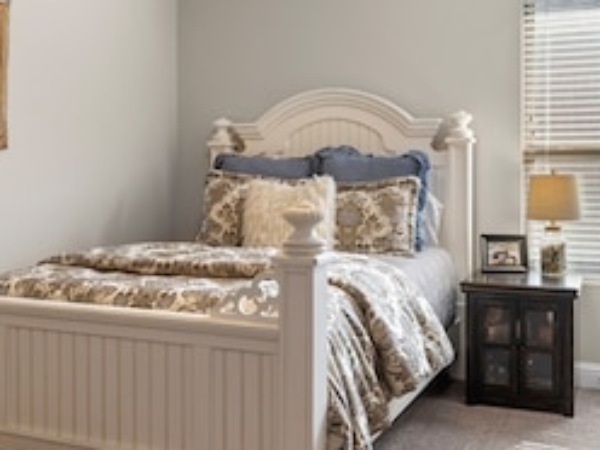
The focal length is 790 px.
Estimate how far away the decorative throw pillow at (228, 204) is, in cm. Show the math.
Opposite edges: (229, 172), (219, 246)
True size ~ 37.8 cm
Size in the image = sqrt((229 - 219)**2 + (246 - 172)**2) = 75 px
Depth = focal length * true size / size in the image = 790 * 37.8 / 75 = 398.2 cm
